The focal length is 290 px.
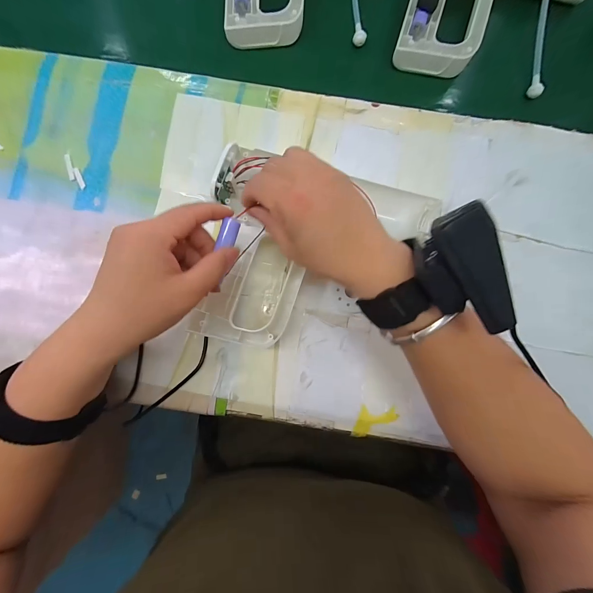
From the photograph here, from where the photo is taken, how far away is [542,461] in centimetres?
19.2

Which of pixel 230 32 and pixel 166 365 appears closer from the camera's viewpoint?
pixel 166 365

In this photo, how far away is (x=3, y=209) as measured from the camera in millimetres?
280

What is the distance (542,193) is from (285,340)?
0.975ft

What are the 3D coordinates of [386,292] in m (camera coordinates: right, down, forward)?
(0.058, -0.002, 0.190)

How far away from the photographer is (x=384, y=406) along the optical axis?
28.5 cm

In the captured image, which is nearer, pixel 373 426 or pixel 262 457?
pixel 373 426

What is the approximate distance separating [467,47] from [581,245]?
0.237 m

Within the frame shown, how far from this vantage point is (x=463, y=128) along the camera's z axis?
0.305m

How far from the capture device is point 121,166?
29.1 centimetres

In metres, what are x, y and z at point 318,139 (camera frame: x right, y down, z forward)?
(0.022, -0.167, 0.305)

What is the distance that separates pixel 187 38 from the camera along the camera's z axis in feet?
1.963

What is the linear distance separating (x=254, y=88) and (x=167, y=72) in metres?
0.097

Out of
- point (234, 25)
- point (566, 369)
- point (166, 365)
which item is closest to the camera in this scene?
point (166, 365)

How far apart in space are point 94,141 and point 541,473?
47.0 cm

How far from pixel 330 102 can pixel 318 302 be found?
21.8 cm

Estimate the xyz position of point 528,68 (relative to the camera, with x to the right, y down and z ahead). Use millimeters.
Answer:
(261, -258, 335)

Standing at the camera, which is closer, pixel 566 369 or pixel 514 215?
pixel 514 215

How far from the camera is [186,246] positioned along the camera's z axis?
0.217m

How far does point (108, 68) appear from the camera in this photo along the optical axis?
0.300 meters

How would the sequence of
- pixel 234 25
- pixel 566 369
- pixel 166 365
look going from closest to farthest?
pixel 166 365
pixel 234 25
pixel 566 369

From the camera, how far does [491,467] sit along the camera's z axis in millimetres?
213
